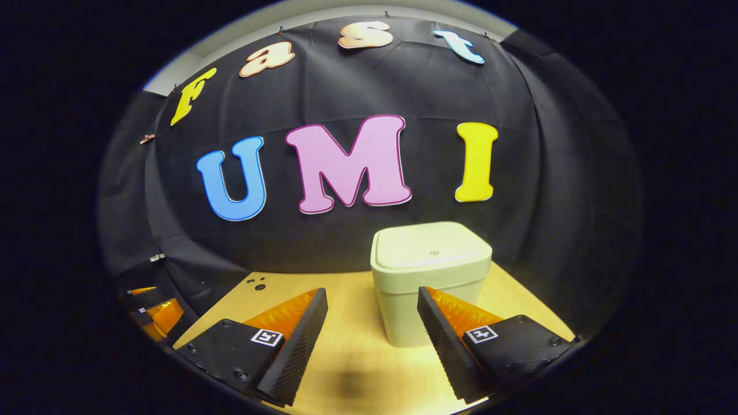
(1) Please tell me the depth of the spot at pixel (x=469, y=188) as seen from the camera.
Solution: About 536 millimeters.
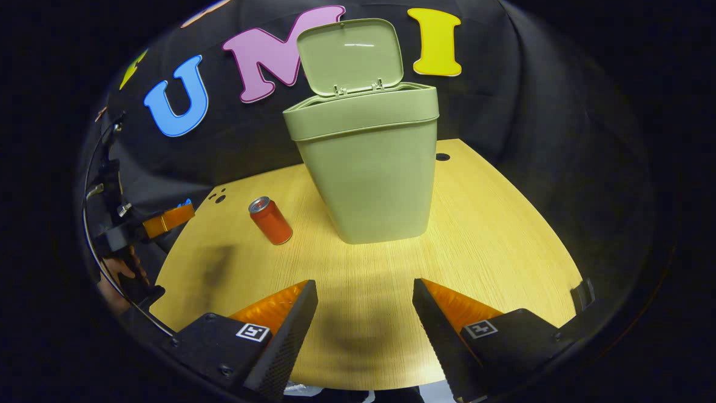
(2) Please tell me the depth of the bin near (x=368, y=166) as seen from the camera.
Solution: About 241 millimeters.
